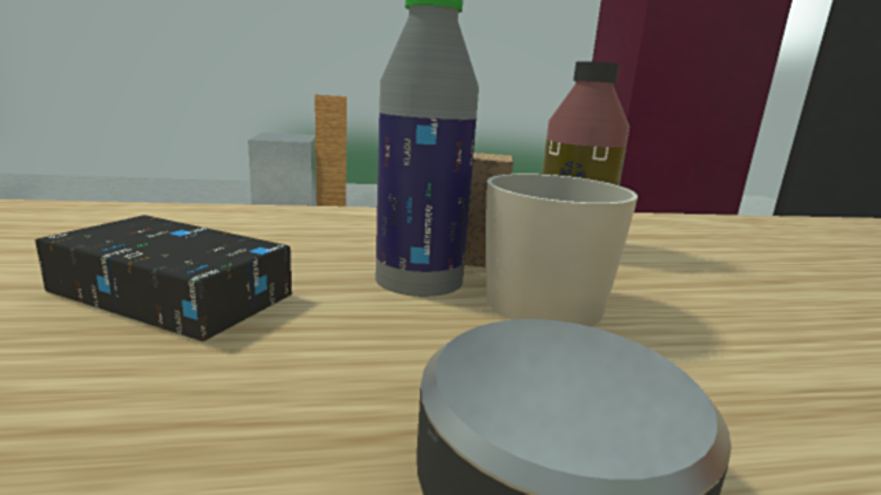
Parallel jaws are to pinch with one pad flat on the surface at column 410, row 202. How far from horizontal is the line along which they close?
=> 0 degrees
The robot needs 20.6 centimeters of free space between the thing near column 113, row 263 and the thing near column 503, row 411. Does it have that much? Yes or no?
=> no
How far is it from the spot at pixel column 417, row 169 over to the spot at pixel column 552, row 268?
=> 8.5 centimeters
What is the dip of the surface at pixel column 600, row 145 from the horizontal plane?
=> 89 degrees
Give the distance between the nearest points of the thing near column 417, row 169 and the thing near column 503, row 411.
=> 9.6 centimeters
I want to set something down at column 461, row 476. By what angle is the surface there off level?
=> 90 degrees
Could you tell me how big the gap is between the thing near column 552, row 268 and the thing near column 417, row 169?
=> 1.1 centimeters
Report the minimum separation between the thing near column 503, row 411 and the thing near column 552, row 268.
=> 5.6 centimeters
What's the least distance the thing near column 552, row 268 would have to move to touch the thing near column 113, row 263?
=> 10.4 centimeters
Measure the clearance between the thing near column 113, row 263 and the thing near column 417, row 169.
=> 5.0 centimeters
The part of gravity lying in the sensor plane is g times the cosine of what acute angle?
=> 18 degrees
